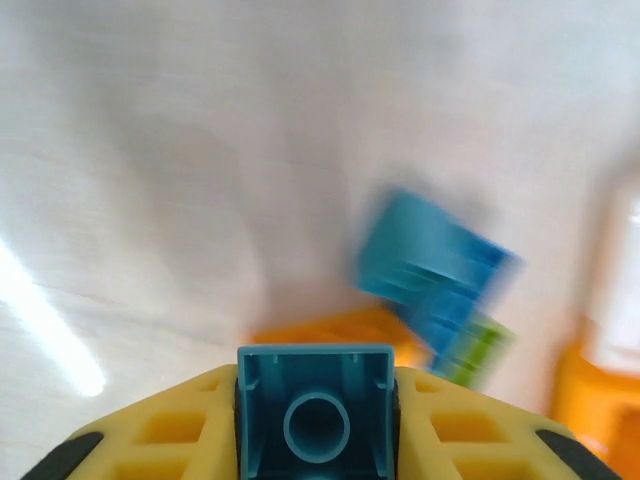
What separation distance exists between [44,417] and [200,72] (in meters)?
0.119

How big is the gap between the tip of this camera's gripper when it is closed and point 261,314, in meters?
0.058

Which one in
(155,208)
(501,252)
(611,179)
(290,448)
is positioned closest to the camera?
(290,448)

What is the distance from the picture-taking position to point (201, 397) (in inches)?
2.90

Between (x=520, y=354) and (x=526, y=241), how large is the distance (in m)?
0.089

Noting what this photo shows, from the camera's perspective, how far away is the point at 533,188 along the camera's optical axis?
0.186m

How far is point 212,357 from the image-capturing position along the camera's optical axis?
0.145 m

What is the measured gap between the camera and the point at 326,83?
0.398 ft

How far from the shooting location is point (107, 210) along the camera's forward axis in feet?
0.357

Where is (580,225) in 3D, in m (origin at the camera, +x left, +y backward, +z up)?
(-0.148, -0.217, 0.009)

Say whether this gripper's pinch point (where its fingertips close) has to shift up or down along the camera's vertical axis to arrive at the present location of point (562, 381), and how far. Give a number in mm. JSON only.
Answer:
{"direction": "down", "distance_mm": 63}

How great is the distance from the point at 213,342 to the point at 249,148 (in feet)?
0.233

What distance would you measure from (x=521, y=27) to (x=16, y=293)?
189 mm

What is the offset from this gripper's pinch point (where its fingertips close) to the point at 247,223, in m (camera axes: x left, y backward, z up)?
(0.023, -0.036, 0.041)

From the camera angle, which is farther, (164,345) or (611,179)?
(611,179)

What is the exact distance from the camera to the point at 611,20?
6.42 inches

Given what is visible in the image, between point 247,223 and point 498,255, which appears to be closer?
point 247,223

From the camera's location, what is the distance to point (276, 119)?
0.391 feet

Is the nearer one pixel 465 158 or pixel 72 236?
pixel 72 236

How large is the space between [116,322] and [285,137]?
79 millimetres

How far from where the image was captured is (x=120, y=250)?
4.52 inches

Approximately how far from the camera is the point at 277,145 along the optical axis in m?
0.123

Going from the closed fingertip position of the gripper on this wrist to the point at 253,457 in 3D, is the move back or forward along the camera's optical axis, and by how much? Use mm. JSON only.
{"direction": "back", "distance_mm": 17}

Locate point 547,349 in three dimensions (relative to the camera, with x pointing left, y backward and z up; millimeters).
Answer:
(-156, -261, -73)

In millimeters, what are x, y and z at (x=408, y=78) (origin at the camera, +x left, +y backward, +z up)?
(-32, -133, 55)

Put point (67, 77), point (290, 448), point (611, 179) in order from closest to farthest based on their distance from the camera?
1. point (290, 448)
2. point (67, 77)
3. point (611, 179)
